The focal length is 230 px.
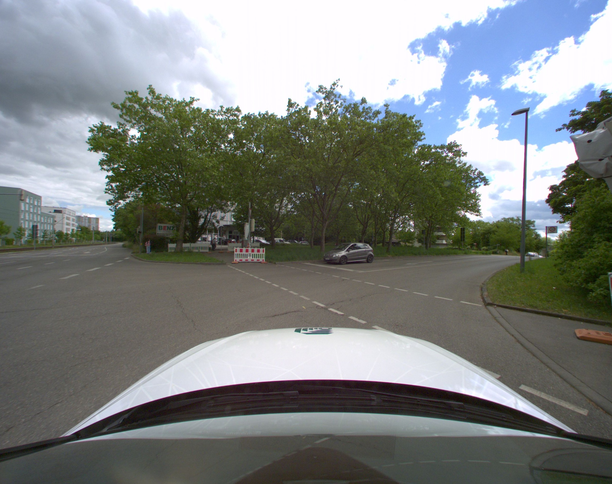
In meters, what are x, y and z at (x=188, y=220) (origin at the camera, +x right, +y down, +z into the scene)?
(-16.13, -2.66, 30.30)

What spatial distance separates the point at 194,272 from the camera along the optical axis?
11.1 m

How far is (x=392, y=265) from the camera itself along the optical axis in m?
16.0

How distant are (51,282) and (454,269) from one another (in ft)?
61.2

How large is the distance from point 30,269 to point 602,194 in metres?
24.5

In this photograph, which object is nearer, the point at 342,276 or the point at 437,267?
the point at 342,276

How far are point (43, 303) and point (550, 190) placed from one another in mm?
36756

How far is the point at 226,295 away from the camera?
6551 millimetres

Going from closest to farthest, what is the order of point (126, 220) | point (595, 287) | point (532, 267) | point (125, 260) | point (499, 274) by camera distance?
point (595, 287), point (499, 274), point (532, 267), point (125, 260), point (126, 220)

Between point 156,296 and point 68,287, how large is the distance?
11.8ft

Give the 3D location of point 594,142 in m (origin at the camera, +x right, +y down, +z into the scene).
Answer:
(3.45, -1.18, 2.78)

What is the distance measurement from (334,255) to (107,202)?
20.8 metres

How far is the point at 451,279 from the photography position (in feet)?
32.2

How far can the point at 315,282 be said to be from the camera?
28.5ft

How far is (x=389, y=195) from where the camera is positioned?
18843 mm

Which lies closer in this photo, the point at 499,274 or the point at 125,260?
the point at 499,274

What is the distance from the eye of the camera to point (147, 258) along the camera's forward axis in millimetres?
18155

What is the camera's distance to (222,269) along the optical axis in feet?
41.2

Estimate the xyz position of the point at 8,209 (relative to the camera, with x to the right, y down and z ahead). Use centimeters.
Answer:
(-9528, -954, 7227)

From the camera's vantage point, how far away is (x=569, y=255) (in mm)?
6941

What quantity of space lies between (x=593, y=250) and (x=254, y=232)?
40.5 m

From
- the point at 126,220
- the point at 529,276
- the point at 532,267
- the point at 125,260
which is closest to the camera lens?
the point at 529,276
